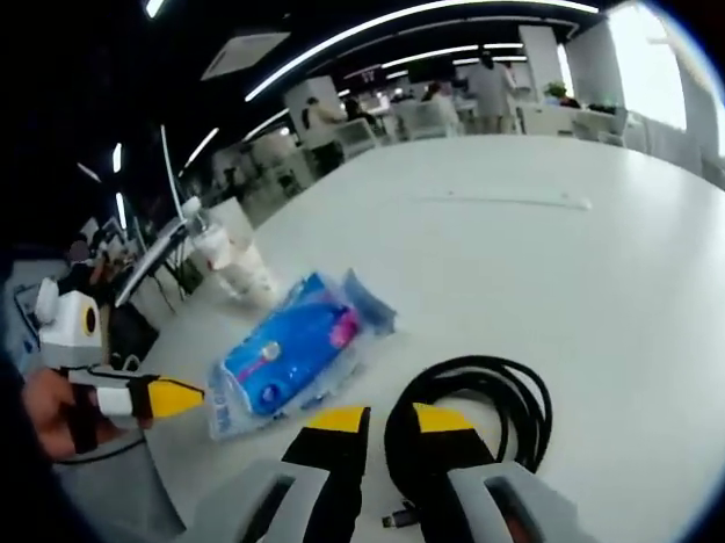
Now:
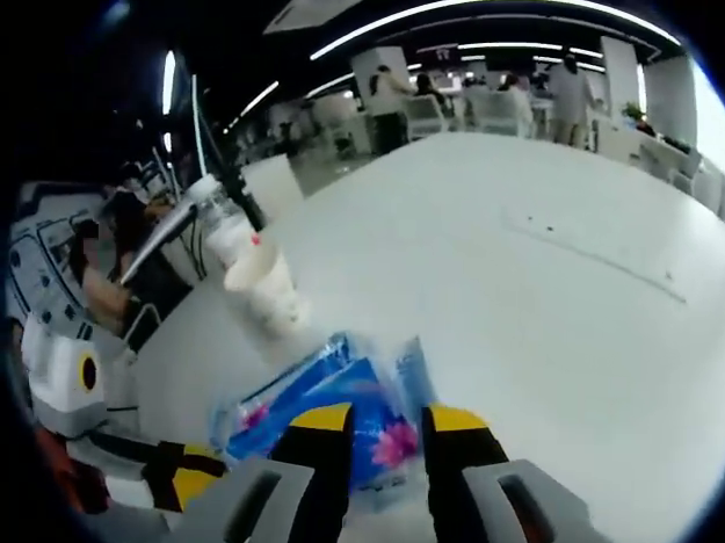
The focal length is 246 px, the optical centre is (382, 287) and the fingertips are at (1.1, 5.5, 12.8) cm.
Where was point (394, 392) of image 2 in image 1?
[340, 292]
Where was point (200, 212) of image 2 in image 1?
[188, 229]
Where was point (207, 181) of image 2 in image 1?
[192, 202]
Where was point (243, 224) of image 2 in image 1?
[222, 231]
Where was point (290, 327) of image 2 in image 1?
[264, 296]
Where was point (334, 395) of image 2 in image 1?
[299, 306]
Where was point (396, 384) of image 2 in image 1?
[341, 288]
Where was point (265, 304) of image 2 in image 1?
[244, 277]
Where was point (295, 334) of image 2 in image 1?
[268, 301]
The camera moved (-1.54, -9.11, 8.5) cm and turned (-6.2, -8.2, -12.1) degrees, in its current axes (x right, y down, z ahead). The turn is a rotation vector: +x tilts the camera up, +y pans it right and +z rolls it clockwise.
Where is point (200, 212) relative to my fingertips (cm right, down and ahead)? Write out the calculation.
Match in image 1: (188, 229)
Lens distortion: too large to triangulate
Estimated depth ~ 20.1 cm
Right of the camera ~ -19.6 cm
Down from the camera ~ -8.1 cm
From the fingertips = (right, down, depth) - fingertips = (-19.6, -8.1, 20.1) - (1.1, 5.5, 12.8) = (-20.7, -13.6, 7.3) cm
If I closed now, would that point be between the fingertips? no
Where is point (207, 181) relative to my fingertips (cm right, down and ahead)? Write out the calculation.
Match in image 1: (192, 202)
Lens distortion: too large to triangulate
Estimated depth ~ 18.6 cm
Right of the camera ~ -18.0 cm
Down from the camera ~ -10.9 cm
From the fingertips = (right, down, depth) - fingertips = (-18.0, -10.9, 18.6) - (1.1, 5.5, 12.8) = (-19.1, -16.4, 5.8) cm
If I closed now, would that point be between the fingertips? no
